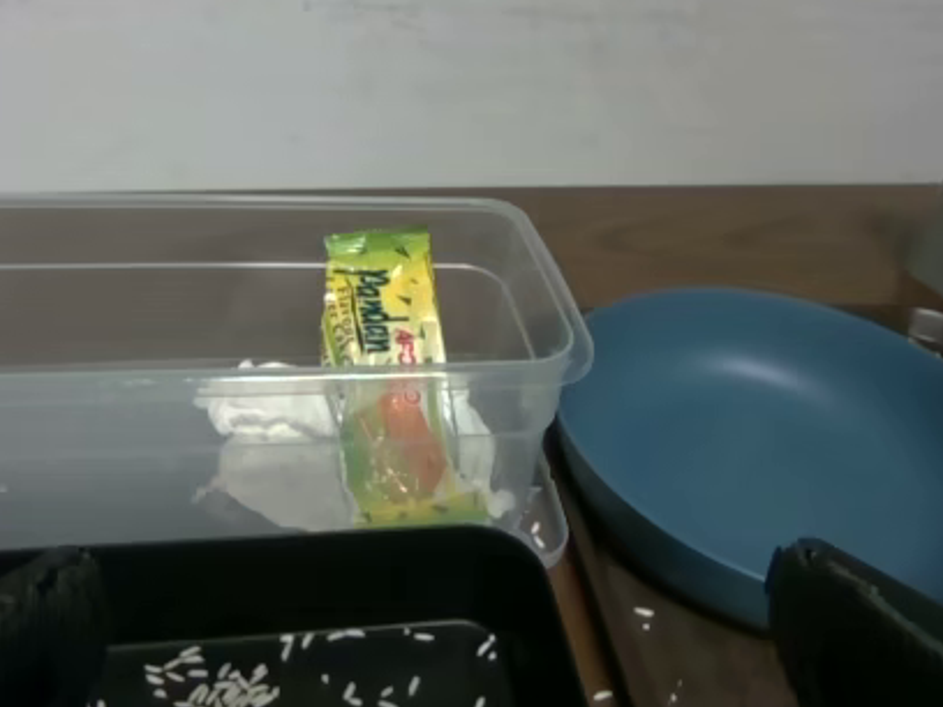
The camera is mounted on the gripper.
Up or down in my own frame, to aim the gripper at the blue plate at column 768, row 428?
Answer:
down
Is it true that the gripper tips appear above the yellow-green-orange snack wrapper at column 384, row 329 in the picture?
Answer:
no
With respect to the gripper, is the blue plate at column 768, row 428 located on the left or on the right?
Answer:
right
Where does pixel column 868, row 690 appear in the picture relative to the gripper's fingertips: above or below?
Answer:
below
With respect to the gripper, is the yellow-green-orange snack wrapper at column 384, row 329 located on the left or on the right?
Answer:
left
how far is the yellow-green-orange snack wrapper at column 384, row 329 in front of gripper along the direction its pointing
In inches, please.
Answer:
approximately 8.3 inches
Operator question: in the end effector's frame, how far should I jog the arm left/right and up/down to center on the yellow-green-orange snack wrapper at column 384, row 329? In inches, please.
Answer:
left 0.8 inches / down 2.8 inches
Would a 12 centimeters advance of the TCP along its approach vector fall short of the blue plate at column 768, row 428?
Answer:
yes
